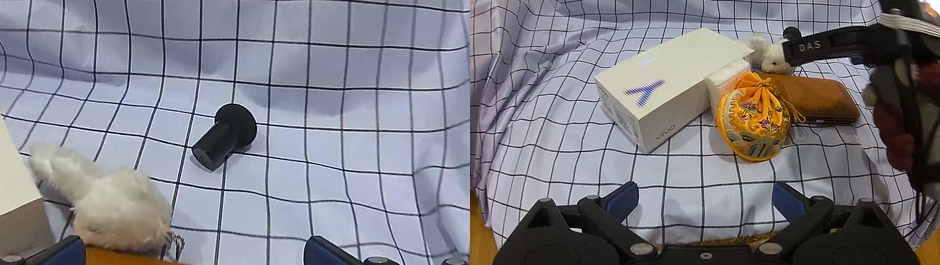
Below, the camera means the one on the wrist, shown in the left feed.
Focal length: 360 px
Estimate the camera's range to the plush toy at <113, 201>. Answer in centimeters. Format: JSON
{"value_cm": 19.0}

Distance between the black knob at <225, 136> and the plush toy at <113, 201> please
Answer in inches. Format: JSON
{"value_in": 4.7}

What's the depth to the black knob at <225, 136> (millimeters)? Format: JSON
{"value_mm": 282}

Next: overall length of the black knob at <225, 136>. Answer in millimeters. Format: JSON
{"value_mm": 59}

